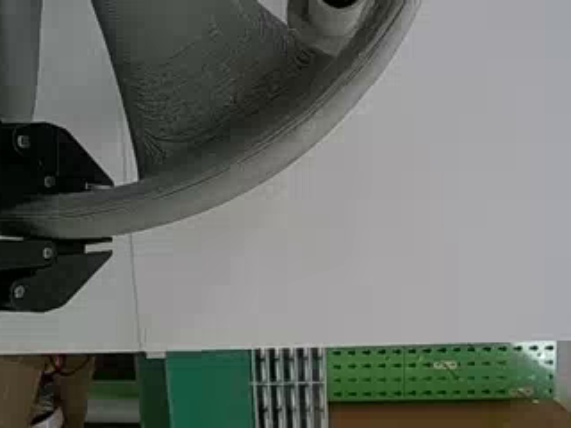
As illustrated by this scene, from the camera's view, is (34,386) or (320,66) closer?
(320,66)

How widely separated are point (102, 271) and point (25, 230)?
29.1cm

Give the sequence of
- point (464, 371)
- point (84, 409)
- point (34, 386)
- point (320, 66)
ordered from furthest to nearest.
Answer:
point (464, 371) > point (84, 409) > point (34, 386) > point (320, 66)

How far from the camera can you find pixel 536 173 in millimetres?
367

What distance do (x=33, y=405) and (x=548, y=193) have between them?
916mm

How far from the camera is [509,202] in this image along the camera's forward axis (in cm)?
36.9

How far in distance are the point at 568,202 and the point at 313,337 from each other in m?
0.272

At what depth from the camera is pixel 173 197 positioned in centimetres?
11.8

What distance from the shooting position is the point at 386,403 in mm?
1264

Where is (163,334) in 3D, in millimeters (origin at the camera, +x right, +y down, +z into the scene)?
(-125, 123, 384)

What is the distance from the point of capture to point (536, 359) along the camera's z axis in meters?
1.294

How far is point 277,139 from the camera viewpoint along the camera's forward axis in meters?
0.120

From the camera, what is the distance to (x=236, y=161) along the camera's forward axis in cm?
11.9

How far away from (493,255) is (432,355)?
3.410ft

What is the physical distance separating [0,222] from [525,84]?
40.9 cm

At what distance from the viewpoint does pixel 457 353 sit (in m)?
1.278

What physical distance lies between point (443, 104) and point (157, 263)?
0.311 meters

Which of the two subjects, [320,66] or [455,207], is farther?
[455,207]

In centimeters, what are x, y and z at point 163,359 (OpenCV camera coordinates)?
(-12.8, 15.2, 39.5)

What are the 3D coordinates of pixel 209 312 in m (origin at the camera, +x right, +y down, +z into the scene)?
(-0.076, 0.099, 0.382)

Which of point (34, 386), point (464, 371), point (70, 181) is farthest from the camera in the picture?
point (464, 371)

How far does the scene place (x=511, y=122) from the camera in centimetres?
36.2

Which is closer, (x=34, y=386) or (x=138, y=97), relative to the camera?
(x=138, y=97)
